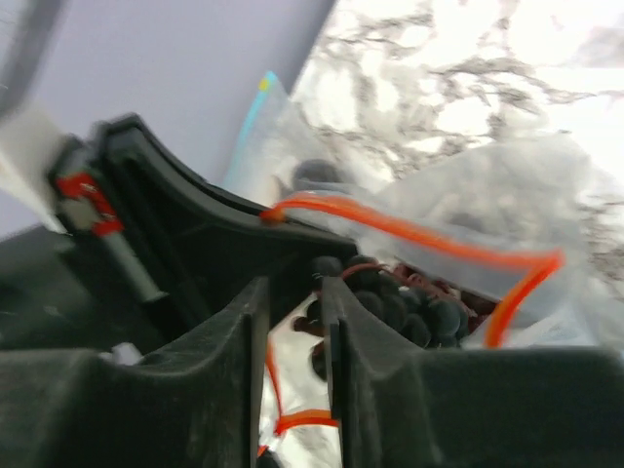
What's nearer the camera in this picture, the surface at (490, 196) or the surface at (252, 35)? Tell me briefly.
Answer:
The nearer one is the surface at (490, 196).
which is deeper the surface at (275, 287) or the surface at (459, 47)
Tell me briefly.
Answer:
The surface at (459, 47), by depth.
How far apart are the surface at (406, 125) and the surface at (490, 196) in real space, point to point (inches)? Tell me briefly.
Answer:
Estimated: 5.0 inches.
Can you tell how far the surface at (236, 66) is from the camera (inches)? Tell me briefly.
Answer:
Around 20.9 inches.
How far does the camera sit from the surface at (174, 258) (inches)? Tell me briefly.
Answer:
It's 5.5 inches away.
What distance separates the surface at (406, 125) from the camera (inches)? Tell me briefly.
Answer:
The depth is 16.7 inches.
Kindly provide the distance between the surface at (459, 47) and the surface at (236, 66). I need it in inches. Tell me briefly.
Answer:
Looks like 11.6 inches.
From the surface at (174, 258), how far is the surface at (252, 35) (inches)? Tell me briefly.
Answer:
I'd say 18.7 inches.
